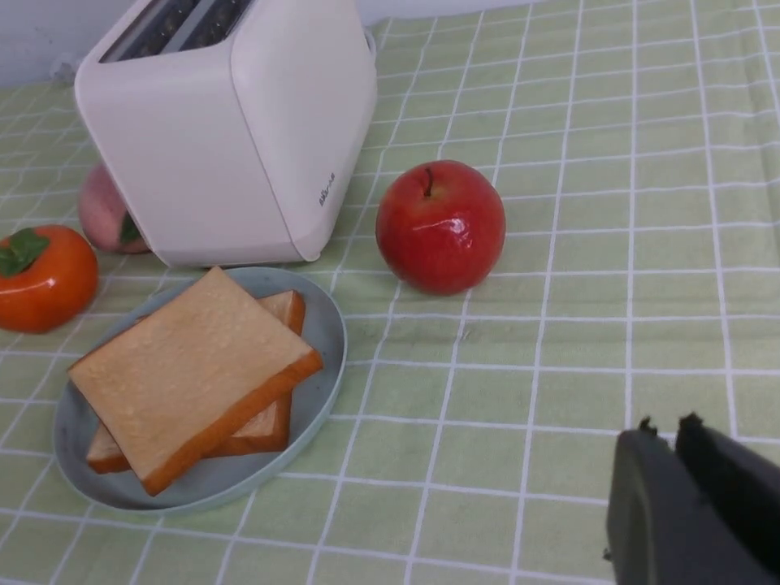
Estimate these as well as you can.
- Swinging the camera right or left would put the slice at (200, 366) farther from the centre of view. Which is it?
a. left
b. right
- b
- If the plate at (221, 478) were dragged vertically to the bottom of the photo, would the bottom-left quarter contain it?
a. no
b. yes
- b
